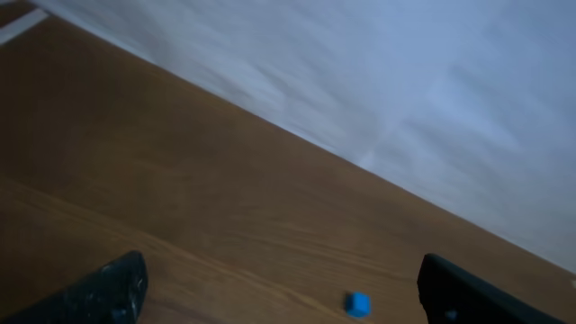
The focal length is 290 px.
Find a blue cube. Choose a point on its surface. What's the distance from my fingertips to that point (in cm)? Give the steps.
Where the fingertips would meet: pixel (282, 270), depth ~ 9.6 cm
Blue cube: pixel (357, 304), depth ~ 44.3 cm
Forward = object depth - fingertip depth = 44.3 - 9.6 = 34.7 cm
Right of the fingertips ~ 11.6 cm
Down from the fingertips ~ 18.1 cm
Straight-line distance = sqrt(forward**2 + right**2 + down**2) = sqrt(34.7**2 + 11.6**2 + 18.1**2) = 40.8 cm
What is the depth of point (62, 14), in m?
0.635
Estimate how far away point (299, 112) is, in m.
0.690
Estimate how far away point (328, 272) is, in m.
0.492
